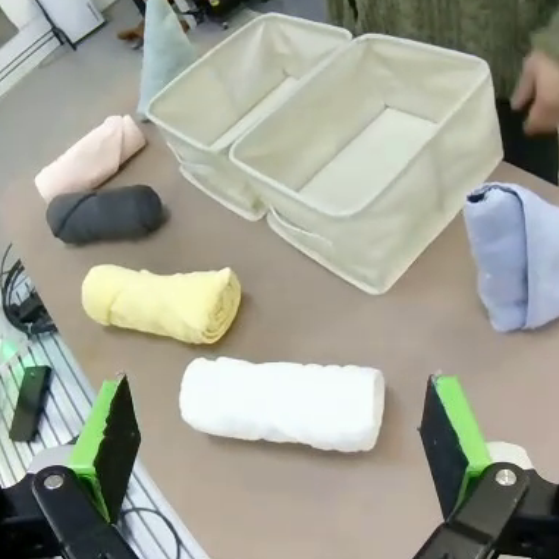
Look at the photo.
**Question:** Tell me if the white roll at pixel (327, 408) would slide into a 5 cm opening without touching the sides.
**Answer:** No

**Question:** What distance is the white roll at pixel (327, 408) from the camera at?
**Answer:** Approximately 47.1 cm

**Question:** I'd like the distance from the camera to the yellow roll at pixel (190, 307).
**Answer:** Approximately 60.8 cm

